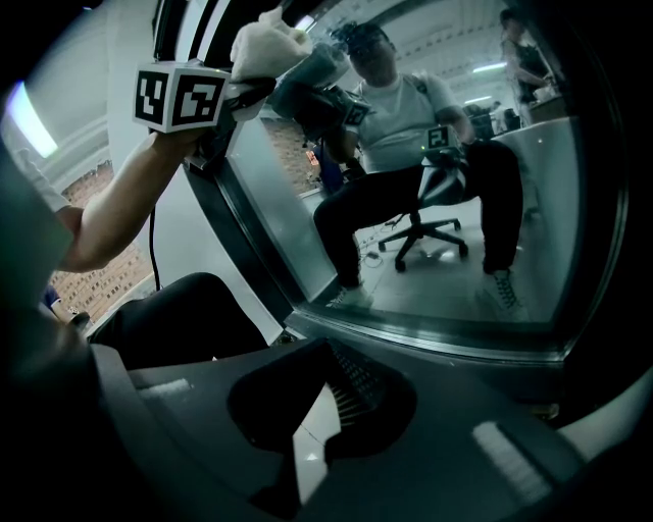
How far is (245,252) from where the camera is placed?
59.3cm

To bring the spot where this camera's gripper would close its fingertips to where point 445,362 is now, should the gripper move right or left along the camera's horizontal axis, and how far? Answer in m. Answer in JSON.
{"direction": "right", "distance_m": 0.255}

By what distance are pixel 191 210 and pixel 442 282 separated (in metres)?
1.10

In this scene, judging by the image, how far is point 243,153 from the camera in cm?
55.6

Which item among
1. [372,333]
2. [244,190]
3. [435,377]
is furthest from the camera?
[244,190]

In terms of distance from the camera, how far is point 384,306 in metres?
0.66

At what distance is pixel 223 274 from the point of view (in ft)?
1.78

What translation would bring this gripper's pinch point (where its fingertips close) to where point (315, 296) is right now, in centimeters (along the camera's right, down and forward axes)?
(-5.0, 13.5, 68.3)

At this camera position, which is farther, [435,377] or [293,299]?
[293,299]

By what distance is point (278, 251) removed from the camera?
676 mm

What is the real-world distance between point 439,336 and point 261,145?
0.99m

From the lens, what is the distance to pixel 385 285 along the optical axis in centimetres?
77.5

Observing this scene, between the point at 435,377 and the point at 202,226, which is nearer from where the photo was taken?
the point at 435,377

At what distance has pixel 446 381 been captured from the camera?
20.5cm

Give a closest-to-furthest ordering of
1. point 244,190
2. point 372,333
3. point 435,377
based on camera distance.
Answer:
point 435,377 → point 372,333 → point 244,190

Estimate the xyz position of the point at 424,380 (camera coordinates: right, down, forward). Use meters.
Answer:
(0.198, 0.243, 0.230)

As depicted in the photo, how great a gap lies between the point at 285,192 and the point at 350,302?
25.37 inches

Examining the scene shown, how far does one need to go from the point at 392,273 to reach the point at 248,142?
1.00 meters

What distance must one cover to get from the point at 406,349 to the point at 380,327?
10.4 centimetres

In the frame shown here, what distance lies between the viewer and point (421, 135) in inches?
16.94

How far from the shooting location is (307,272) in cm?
77.0

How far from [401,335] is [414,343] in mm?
41

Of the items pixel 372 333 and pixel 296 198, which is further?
pixel 296 198

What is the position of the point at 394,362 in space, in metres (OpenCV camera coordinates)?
(0.155, 0.234, 0.297)

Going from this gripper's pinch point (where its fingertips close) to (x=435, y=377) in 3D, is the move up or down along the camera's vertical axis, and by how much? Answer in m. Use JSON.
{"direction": "down", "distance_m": 0.183}

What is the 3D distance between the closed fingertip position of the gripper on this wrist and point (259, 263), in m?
0.60

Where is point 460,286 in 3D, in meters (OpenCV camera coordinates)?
(0.581, 0.116, 0.537)
